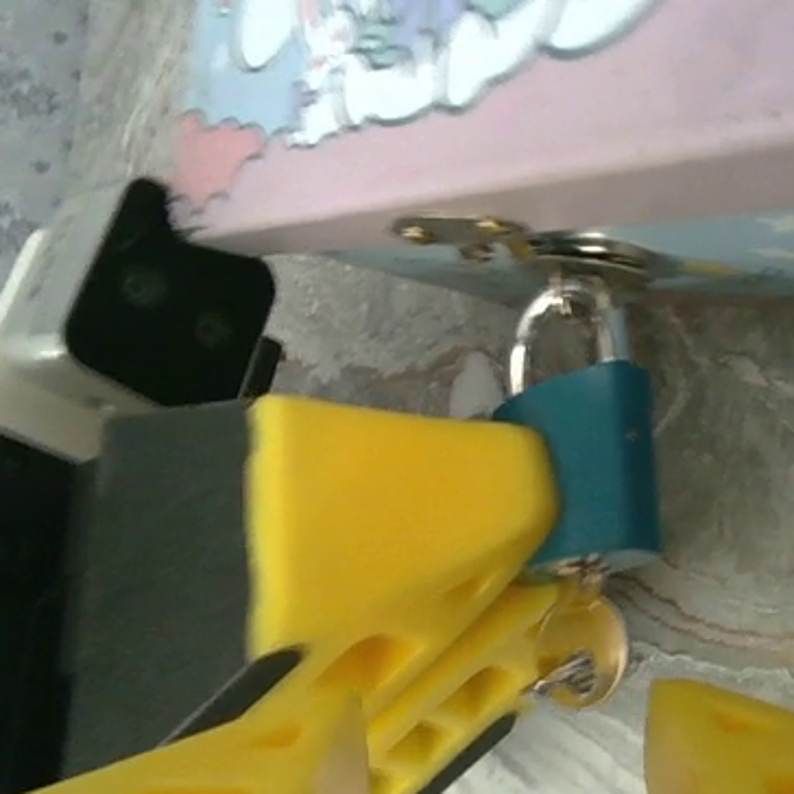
Which of the key seen at (587,651) or the padlock seen at (590,452) has the larger y coordinate if y increases downward in the image?

the key

Which way should a virtual pan shift the view, left or right, so that the padlock seen at (590,452) drifts toward the centre?

right

If pixels are streamed from the bottom row upward, does the padlock seen at (590,452) arrive before the key seen at (587,651)?

no

